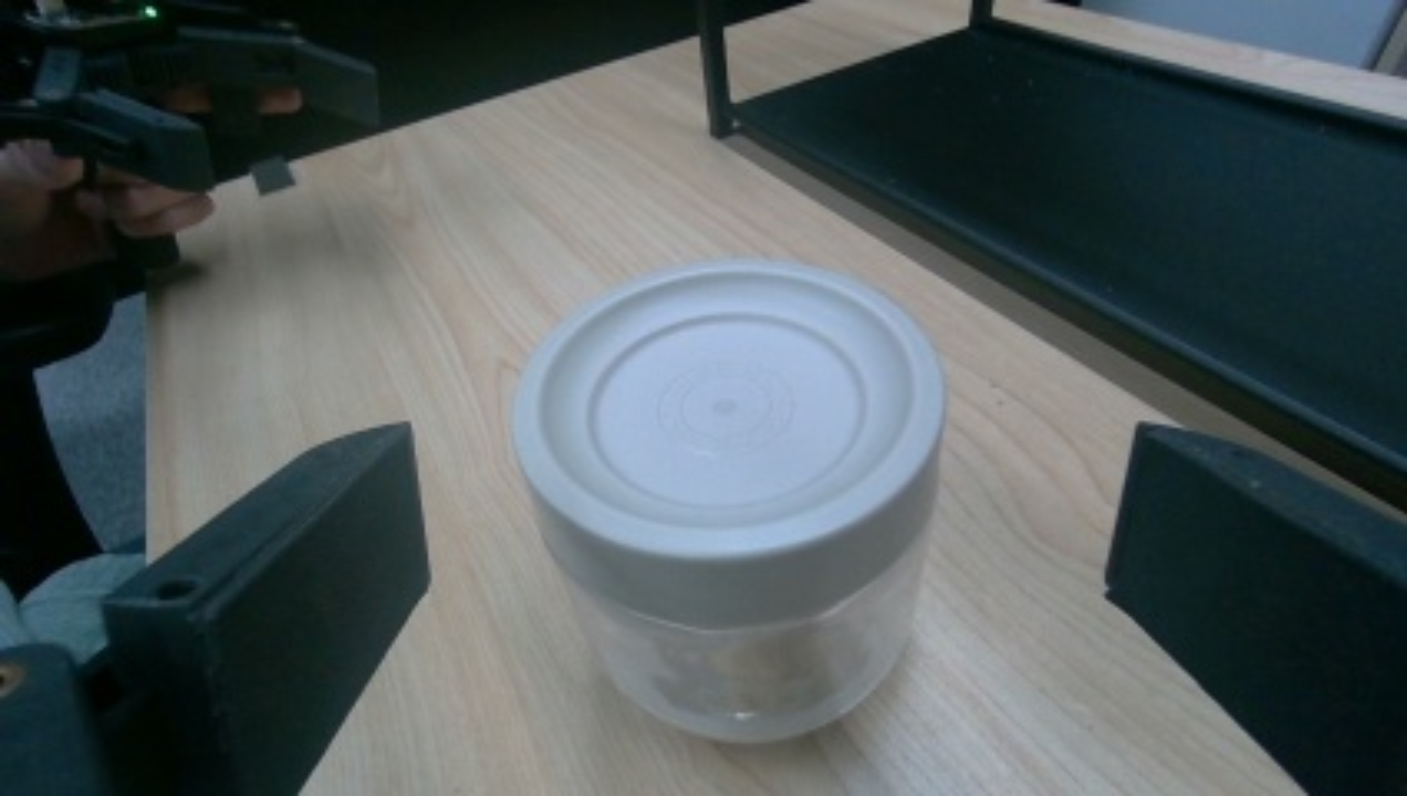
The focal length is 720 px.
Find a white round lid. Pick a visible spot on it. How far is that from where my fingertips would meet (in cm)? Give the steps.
Where the fingertips would meet: pixel (759, 439), depth ≈ 11.2 cm
White round lid: pixel (731, 406), depth ≈ 13.6 cm
Forward = object depth − fingertip depth = 13.6 − 11.2 = 2.4 cm
Right of the fingertips ≈ -0.3 cm
Down from the fingertips ≈ -0.5 cm
Distance = √(forward² + right² + down²) = √(2.4² + (-0.3)² + (-0.5)²) = 2.5 cm
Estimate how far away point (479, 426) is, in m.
0.256
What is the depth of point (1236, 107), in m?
0.336
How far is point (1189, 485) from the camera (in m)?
0.070
